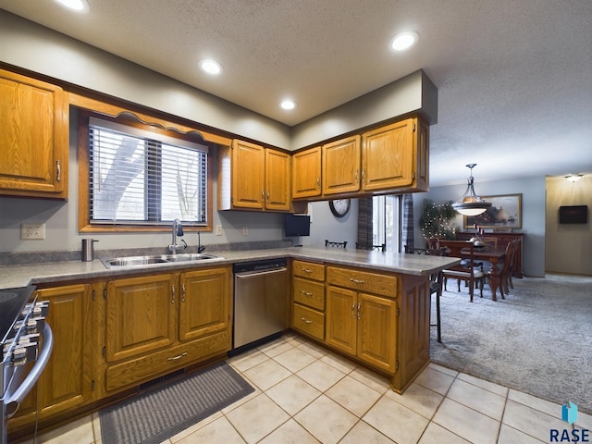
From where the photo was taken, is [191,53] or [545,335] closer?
[191,53]

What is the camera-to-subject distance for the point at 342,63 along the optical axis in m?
1.99

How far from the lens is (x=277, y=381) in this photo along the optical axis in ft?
6.21

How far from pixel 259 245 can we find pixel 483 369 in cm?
249

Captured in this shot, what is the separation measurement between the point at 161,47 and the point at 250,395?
104 inches

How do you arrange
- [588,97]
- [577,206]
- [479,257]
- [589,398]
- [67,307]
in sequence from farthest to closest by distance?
1. [577,206]
2. [479,257]
3. [588,97]
4. [589,398]
5. [67,307]

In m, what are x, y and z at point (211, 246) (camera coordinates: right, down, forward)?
(-0.94, 0.27, 2.72)

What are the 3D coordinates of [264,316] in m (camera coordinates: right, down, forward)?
(-0.32, 0.94, 2.42)

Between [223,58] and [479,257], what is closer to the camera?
[223,58]

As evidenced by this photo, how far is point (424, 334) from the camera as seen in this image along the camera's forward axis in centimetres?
210

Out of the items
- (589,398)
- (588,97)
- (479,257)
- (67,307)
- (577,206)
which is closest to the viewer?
(67,307)

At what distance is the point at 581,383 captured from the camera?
189cm

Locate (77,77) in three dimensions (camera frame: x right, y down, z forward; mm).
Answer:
(-1577, -1044, 1755)

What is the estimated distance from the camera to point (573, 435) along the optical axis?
143 cm

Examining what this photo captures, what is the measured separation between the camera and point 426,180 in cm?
230

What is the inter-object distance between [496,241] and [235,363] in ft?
21.0

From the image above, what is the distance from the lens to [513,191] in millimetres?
6184

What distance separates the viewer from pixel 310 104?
8.73ft

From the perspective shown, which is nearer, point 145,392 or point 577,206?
point 145,392

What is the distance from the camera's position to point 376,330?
191 cm

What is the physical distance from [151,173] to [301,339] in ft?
7.46

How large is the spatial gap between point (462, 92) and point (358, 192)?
1.40m

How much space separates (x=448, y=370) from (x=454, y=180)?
5965 mm
